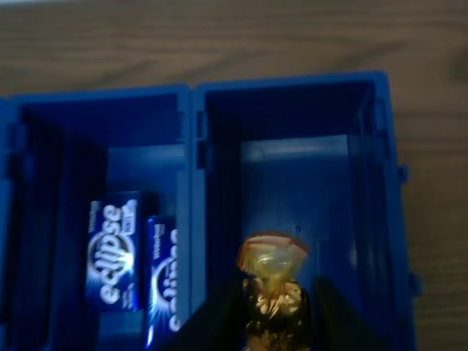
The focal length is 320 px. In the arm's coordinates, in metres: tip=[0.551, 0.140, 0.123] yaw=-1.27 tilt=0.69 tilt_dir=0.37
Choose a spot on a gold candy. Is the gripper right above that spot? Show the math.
Gold candy: at (274, 278)
Where the gripper would land: (282, 276)
Gap right in the picture ≈ -0.002 m
Gap up in the picture ≈ 0.001 m
Picture right, in the arm's axes = (cos(yaw), sin(yaw)) = (cos(-1.27), sin(-1.27)) = (0.296, -0.955)
Picture up, in the arm's axes = (-sin(yaw), cos(yaw)) = (0.955, 0.296)
Move = gap right × picture right + gap up × picture up = -0.002 × (0.296, -0.955) + 0.001 × (0.955, 0.296) = (0.000, 0.002) m
Goal = tip + move = (0.551, 0.140) + (0.000, 0.002) = (0.551, 0.142) m
Length of the move = √(0.000² + 0.002²) = 0.002 m
Lined up (within 0.02 m)? 0.002 < 0.02, so yes
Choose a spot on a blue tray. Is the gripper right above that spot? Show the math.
Blue tray: at (197, 146)
Where the gripper would land: (282, 276)
Gap right in the picture ≈ -0.047 m
Gap up in the picture ≈ 0.055 m
Picture right, in the arm's axes = (cos(yaw), sin(yaw)) = (cos(-1.27), sin(-1.27)) = (0.296, -0.955)
Picture up, in the arm's axes = (-sin(yaw), cos(yaw)) = (0.955, 0.296)
Move = gap right × picture right + gap up × picture up = -0.047 × (0.296, -0.955) + 0.055 × (0.955, 0.296) = (0.039, 0.061) m
Goal = tip + move = (0.551, 0.140) + (0.039, 0.061) = (0.590, 0.201) m
Length of the move = √(0.039² + 0.061²) = 0.072 m
Lined up (within 0.02 m)? 0.072 ≥ 0.02, so no
